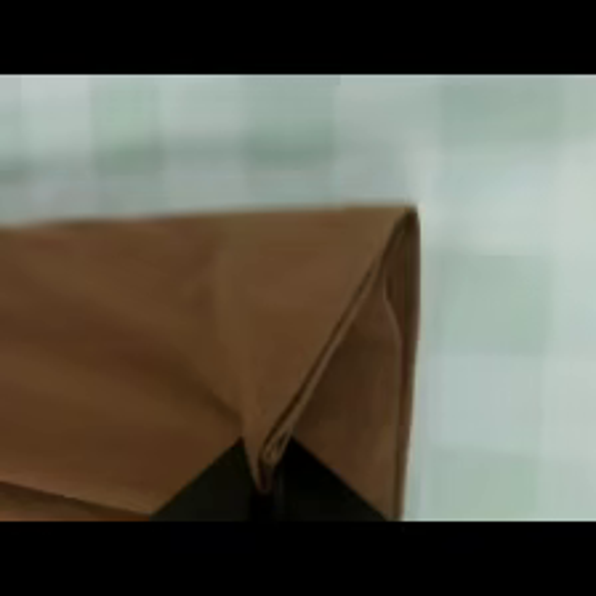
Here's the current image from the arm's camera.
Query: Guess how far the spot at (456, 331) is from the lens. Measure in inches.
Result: About 9.4 in
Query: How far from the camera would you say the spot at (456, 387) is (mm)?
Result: About 245 mm
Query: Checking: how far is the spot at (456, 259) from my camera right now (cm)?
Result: About 23.3 cm
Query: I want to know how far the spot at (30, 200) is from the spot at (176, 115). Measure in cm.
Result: About 9.8 cm
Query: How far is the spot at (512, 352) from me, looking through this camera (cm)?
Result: About 23.3 cm
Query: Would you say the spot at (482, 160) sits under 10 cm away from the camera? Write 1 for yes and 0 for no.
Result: 0
